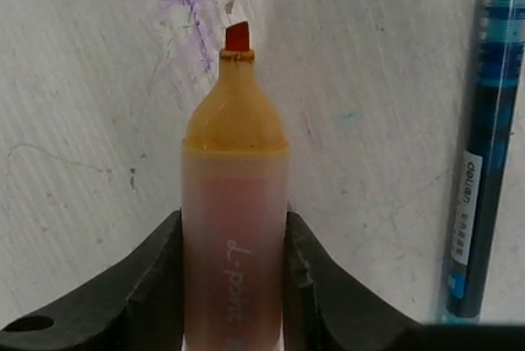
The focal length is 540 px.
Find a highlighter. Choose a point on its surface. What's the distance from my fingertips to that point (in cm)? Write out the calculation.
Where the fingertips would meet: pixel (236, 225), depth ≈ 14.9 cm
Highlighter: pixel (233, 242), depth ≈ 11.9 cm
Ahead = object depth − fingertip depth = 11.9 − 14.9 = -3.0 cm
Right of the fingertips ≈ 0.1 cm
Down from the fingertips ≈ 0.0 cm
Total distance = √(ahead² + right² + down²) = √((-3.0)² + 0.1² + 0.0²) = 3.0 cm
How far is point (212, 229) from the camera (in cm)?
11.9
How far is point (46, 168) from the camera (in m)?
0.161
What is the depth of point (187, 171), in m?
0.118
